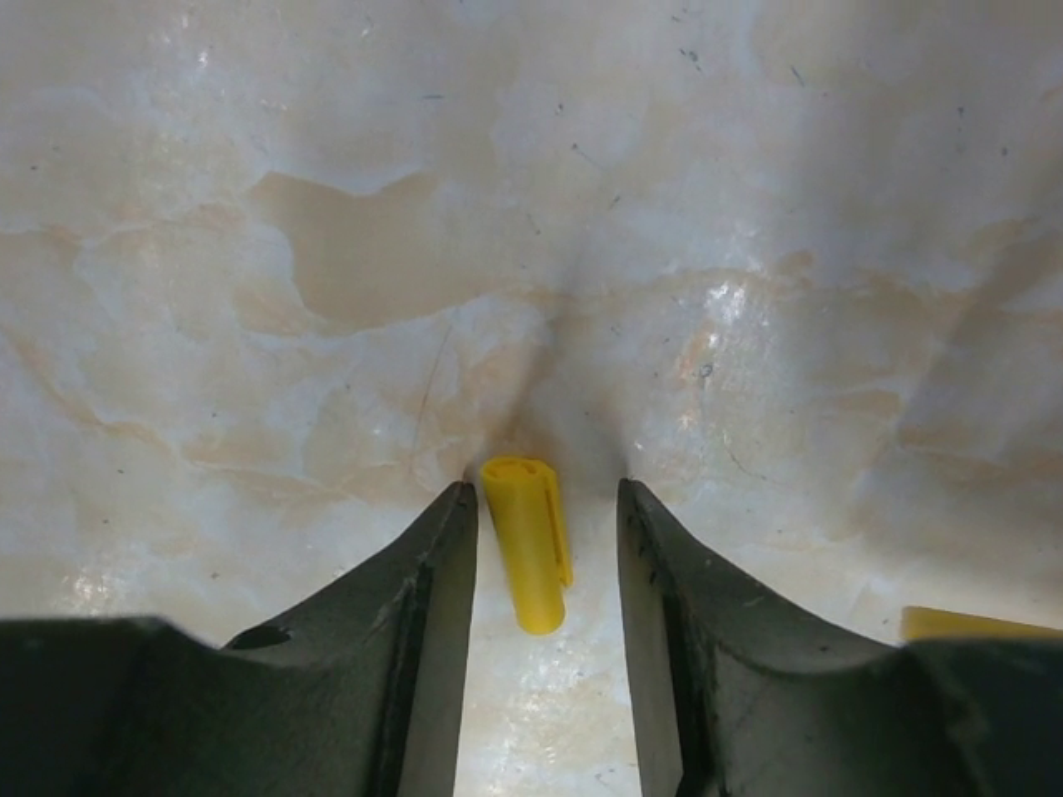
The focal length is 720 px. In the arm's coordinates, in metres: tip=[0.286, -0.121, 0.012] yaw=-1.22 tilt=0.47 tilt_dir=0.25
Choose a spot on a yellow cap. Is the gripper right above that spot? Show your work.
Yellow cap: pixel (520, 480)
Where the gripper would land: (544, 491)
Offset right in the picture ≈ -0.005 m
Offset up in the picture ≈ 0.005 m
Picture right, in the arm's axes = (cos(yaw), sin(yaw)) = (cos(-1.22), sin(-1.22)) = (0.344, -0.939)
Picture up, in the arm's axes = (-sin(yaw), cos(yaw)) = (0.939, 0.344)
Move = offset right × picture right + offset up × picture up = -0.005 × (0.344, -0.939) + 0.005 × (0.939, 0.344) = (0.003, 0.006) m
Goal = tip + move = (0.286, -0.121) + (0.003, 0.006) = (0.289, -0.115) m
Distance to move = √(0.003² + 0.006²) = 0.007 m
Lined up (within 0.02 m)? 0.007 < 0.02, so yes
